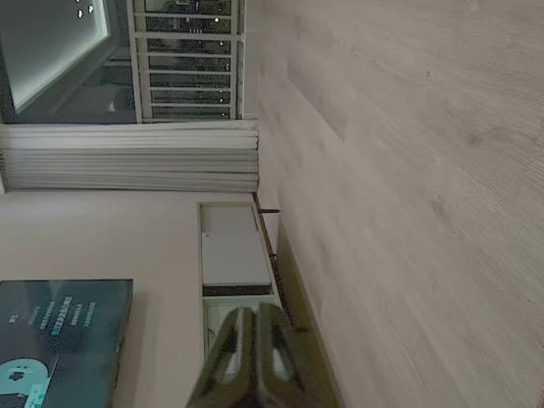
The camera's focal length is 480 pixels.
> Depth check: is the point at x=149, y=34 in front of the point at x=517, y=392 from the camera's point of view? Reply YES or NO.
NO.
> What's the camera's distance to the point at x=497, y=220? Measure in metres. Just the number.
0.84
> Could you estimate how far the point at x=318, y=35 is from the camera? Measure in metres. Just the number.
2.13
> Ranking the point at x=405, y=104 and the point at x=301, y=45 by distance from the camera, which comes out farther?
point at x=301, y=45
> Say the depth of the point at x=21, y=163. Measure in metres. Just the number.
4.00
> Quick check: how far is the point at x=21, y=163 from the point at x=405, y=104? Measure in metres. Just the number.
3.67
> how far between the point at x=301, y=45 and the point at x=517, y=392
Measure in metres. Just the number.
2.01
